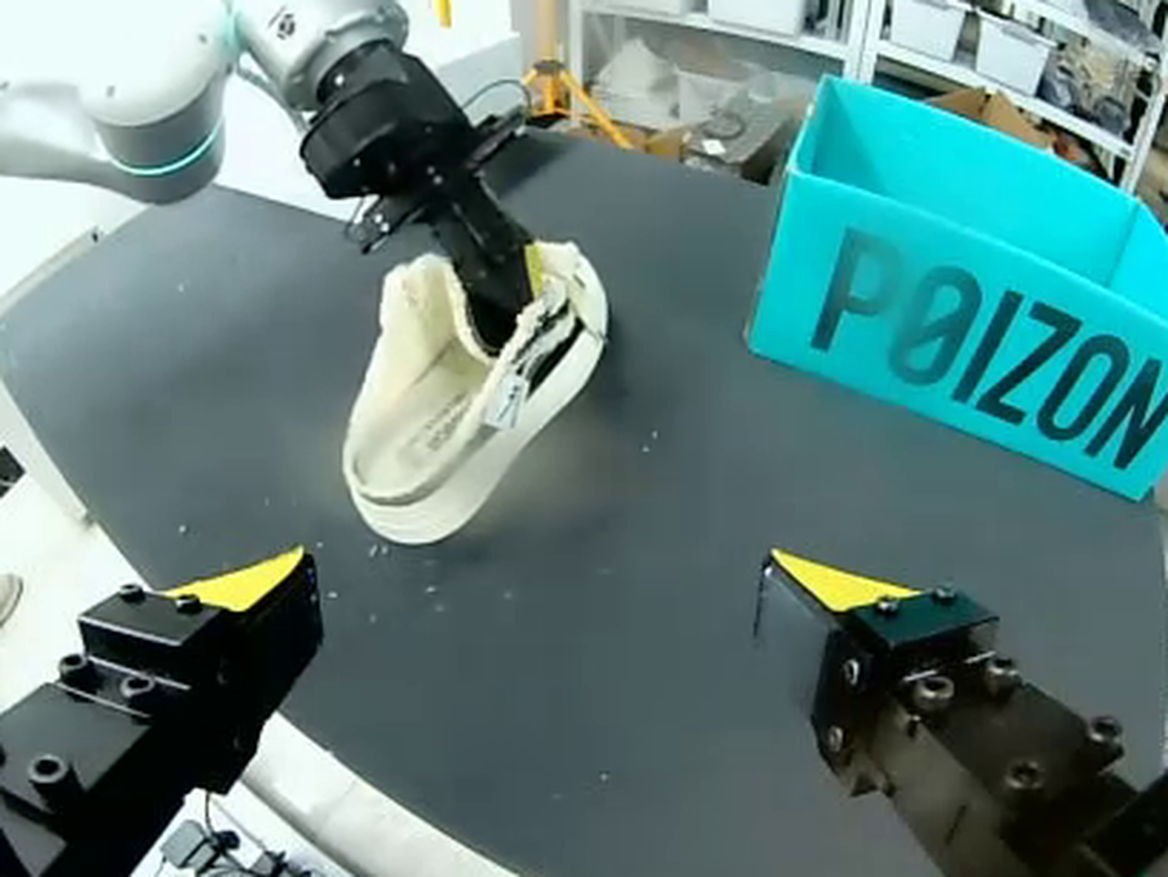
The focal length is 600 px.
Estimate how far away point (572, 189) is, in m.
0.65
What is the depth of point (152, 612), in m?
0.07
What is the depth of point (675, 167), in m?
0.69
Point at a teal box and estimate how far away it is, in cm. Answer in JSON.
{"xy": [958, 275], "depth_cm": 31.9}
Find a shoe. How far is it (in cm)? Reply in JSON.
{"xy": [424, 375], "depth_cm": 38.4}
